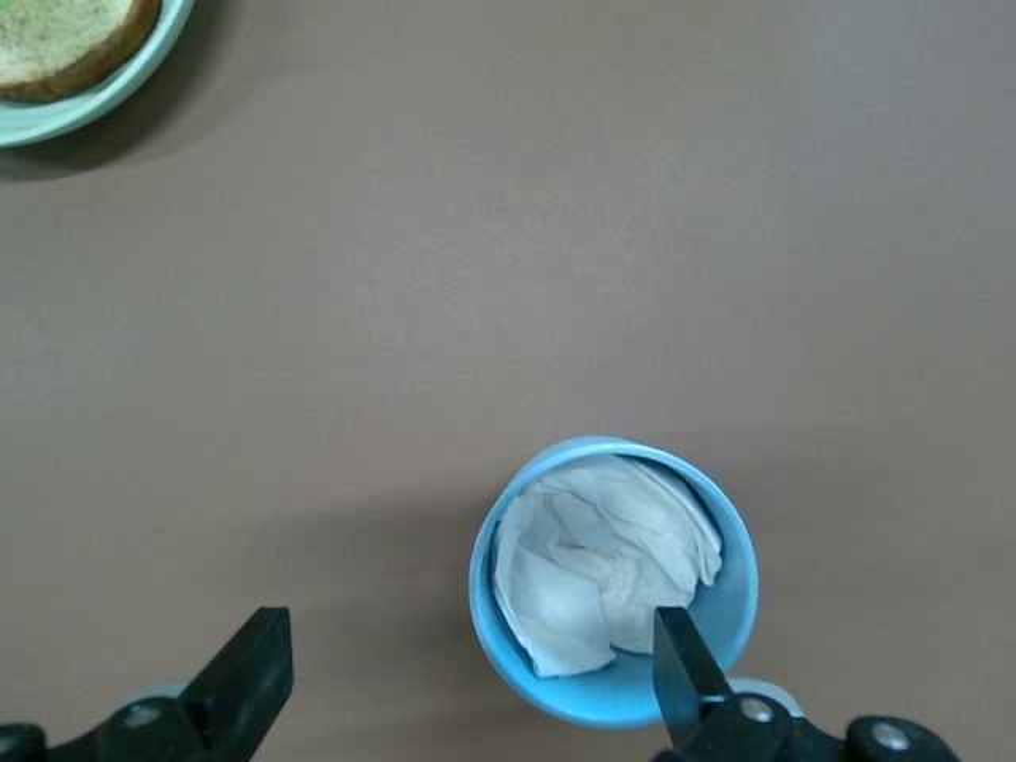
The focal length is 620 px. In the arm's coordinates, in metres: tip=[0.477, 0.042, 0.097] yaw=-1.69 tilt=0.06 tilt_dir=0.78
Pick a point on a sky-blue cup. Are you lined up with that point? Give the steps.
Sky-blue cup: at (611, 697)
Where the gripper would land: (479, 599)
Offset right in the image ≈ 0.038 m
Offset up in the image ≈ -0.031 m
Image right, in the arm's axes = (cos(yaw), sin(yaw)) = (cos(-1.69), sin(-1.69)) = (-0.119, -0.993)
Image up, in the arm's axes = (-sin(yaw), cos(yaw)) = (0.993, -0.119)
Move = offset right * image right + offset up * image up = 0.038 * (-0.119, -0.993) + (-0.031) * (0.993, -0.119) = (-0.035, -0.034) m
Goal = tip + move = (0.477, 0.042) + (-0.035, -0.034) = (0.442, 0.008) m
Length of the move = sqrt((-0.035)^2 + (-0.034)^2) = 0.049 m
Lined up (within 0.02 m)? 0.049 >= 0.02, so no
